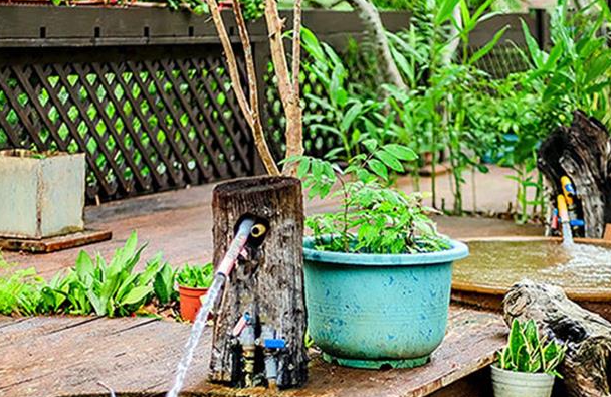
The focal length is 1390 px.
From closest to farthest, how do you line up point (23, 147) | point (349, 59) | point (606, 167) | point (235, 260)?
point (235, 260)
point (606, 167)
point (23, 147)
point (349, 59)

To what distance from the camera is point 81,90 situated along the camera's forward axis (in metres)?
7.22

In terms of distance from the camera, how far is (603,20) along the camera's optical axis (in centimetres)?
722

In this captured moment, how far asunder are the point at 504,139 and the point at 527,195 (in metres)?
1.44

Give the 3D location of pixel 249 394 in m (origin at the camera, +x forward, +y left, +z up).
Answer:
(3.39, 0.14, -0.48)

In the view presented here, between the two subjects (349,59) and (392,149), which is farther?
(349,59)

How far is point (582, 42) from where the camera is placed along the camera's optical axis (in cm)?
690

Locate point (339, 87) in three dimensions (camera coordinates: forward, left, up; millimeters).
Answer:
(6591, -160, 524)

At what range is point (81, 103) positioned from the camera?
7193 mm

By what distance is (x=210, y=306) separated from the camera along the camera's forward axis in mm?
3273

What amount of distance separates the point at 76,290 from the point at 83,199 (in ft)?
5.22

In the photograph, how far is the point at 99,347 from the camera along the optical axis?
3951 millimetres

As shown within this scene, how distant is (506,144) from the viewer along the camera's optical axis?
6896 millimetres

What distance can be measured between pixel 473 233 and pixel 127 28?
7.11 feet

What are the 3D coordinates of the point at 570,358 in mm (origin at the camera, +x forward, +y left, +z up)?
(4014, -774, -467)

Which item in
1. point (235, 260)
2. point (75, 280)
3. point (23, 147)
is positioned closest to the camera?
point (235, 260)

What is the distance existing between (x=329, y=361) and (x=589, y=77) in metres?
3.32

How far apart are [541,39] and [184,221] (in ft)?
17.6

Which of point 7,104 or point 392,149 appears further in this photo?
point 7,104

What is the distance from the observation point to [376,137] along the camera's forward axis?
7197 millimetres

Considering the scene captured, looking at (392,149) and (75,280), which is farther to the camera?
(75,280)

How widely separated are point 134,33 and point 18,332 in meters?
3.48

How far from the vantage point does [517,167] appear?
7438mm
